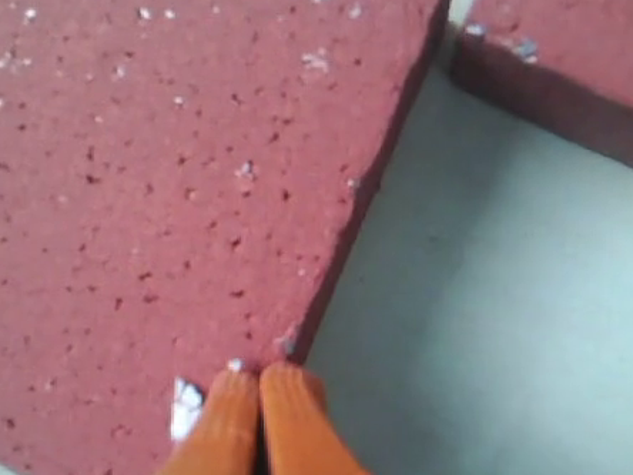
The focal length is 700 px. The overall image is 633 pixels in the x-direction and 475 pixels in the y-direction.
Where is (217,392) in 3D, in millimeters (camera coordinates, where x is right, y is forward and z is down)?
(-15, 102, 23)

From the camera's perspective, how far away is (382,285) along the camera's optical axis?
17.1cm

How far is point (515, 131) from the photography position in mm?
167

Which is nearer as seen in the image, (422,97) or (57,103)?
(57,103)

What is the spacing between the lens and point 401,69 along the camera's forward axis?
125mm

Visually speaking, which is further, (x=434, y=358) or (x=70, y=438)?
(x=434, y=358)

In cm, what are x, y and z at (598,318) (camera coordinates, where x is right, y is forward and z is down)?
(6.3, 16.6, 1.8)

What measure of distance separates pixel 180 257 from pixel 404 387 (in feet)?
0.233

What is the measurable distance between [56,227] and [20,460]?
0.045 meters

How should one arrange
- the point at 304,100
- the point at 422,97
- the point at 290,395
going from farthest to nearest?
the point at 422,97, the point at 304,100, the point at 290,395

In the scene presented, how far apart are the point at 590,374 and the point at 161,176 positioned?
0.107m

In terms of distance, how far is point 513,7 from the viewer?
0.129 meters

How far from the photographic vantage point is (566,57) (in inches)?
5.05

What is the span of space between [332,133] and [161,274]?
0.041m

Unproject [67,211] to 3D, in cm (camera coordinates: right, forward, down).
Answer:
(-4.7, 13.0, -0.5)

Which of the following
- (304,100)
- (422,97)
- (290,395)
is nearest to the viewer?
(290,395)

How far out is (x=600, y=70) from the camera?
12.8 centimetres

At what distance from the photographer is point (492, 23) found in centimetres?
13.0

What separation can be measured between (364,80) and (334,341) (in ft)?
0.233

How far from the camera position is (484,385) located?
0.554 feet

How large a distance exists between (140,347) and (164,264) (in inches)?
0.63

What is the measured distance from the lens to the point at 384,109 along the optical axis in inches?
4.94

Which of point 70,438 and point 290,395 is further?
point 70,438
